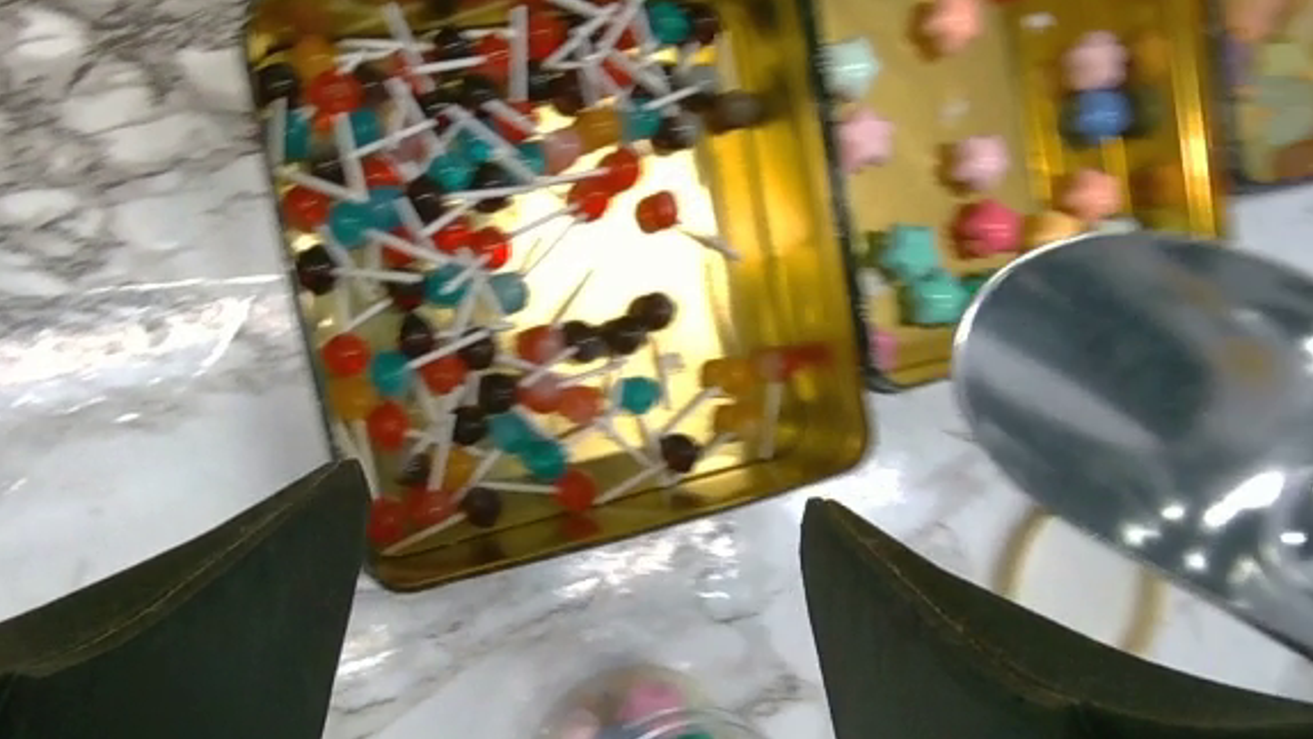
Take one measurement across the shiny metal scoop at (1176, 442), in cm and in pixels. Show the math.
Real size ≈ 5.3 cm
Edges: (1118, 547), (1276, 266)
Apparent size = √((1276 − 1118)² + (547 − 266)²) = 322 px
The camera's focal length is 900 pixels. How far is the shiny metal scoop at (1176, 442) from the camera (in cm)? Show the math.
Depth = focal length × real size ÷ apparent size = 900 × 5.3 ÷ 322 = 14.8 cm
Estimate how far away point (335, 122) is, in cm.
27.1
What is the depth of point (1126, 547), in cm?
15.0
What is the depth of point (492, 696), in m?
0.318
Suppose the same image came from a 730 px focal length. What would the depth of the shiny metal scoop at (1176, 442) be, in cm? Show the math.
Depth = focal length × real size ÷ apparent size = 730 × 5.3 ÷ 322 = 12.0 cm
